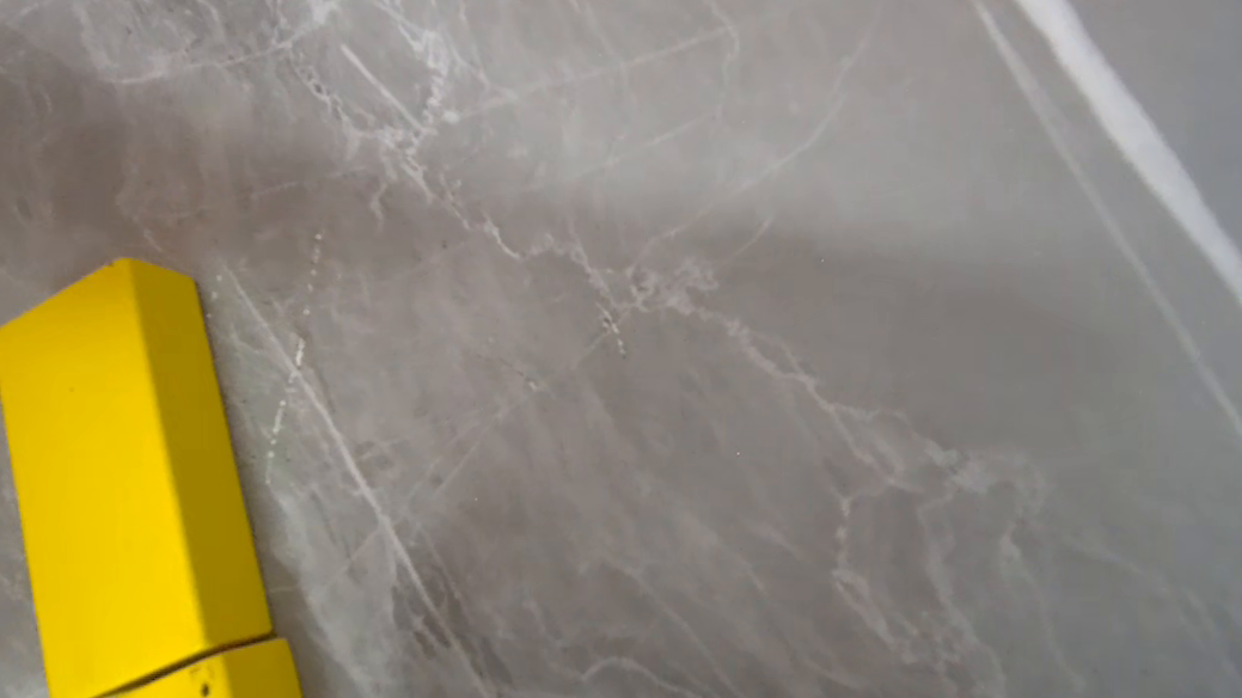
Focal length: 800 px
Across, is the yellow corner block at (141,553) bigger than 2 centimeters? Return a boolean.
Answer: true
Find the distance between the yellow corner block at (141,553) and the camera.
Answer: 12.3 centimeters
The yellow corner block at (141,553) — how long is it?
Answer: 6.1 centimeters
